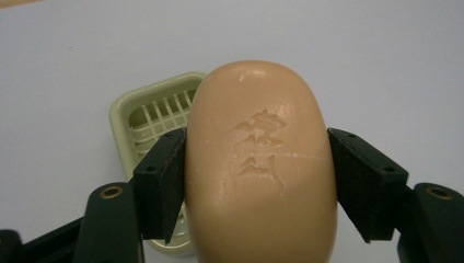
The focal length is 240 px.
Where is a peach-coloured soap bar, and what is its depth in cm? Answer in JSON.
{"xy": [262, 195], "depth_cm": 7.2}
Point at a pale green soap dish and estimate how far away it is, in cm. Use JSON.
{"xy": [149, 112], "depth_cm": 18.9}
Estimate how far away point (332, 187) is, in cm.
8.1
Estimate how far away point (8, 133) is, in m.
0.193
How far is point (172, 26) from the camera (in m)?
0.262
